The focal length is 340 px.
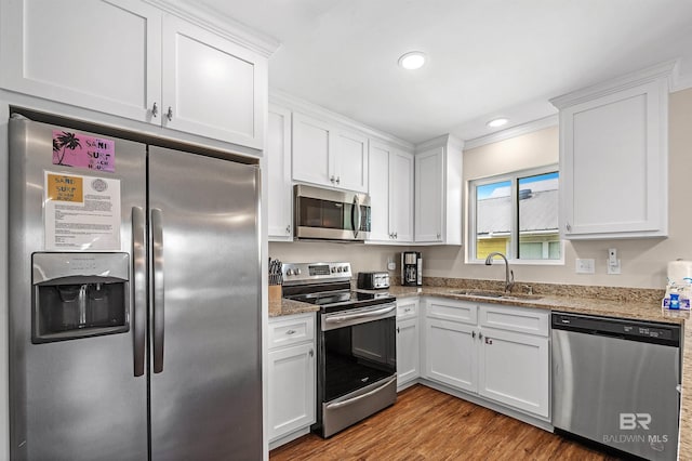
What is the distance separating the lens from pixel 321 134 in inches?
111

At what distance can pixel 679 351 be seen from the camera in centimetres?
186

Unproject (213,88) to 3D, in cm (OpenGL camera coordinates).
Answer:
(-66, 71, -168)

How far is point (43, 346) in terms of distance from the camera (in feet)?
3.85

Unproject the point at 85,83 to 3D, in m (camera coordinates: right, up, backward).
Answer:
(-1.02, 0.57, -1.33)

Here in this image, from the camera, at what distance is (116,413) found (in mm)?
1303

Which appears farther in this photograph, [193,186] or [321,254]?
[321,254]

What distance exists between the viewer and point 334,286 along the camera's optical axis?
123 inches

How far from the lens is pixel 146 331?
1369 mm

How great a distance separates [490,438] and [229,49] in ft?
9.42

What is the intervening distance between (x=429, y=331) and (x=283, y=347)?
1534 millimetres

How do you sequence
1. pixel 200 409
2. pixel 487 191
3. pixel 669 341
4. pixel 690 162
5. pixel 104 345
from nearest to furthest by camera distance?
pixel 104 345 → pixel 200 409 → pixel 669 341 → pixel 690 162 → pixel 487 191

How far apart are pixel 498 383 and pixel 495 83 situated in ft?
7.30

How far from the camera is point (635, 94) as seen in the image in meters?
2.26

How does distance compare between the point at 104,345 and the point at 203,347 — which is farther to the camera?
the point at 203,347

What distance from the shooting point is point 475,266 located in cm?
347

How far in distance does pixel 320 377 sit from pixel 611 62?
9.01 ft

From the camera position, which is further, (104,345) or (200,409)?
(200,409)

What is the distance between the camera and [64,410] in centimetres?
120

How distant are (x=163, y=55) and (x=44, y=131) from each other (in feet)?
1.92

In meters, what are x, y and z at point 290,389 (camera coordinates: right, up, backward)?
(-0.36, -1.01, -2.17)

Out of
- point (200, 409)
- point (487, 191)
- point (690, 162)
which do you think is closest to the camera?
point (200, 409)

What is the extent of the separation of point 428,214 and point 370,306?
1.37 metres
